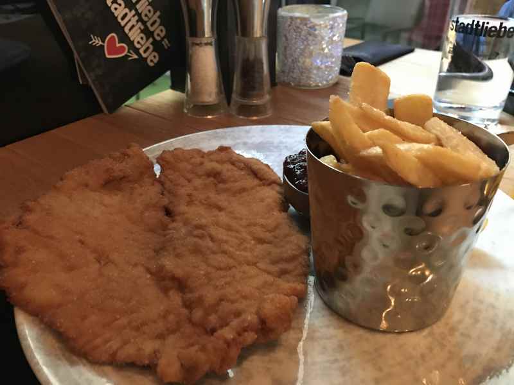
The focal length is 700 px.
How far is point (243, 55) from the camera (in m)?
0.58
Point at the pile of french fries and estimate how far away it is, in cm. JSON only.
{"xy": [397, 138], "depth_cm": 31.8}
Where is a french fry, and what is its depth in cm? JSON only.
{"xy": [451, 165], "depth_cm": 29.7}
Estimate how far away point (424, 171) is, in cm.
30.3
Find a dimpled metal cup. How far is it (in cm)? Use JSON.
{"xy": [395, 239], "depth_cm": 31.8}
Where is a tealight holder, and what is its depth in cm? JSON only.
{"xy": [310, 45], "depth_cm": 65.3}
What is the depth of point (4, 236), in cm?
35.4
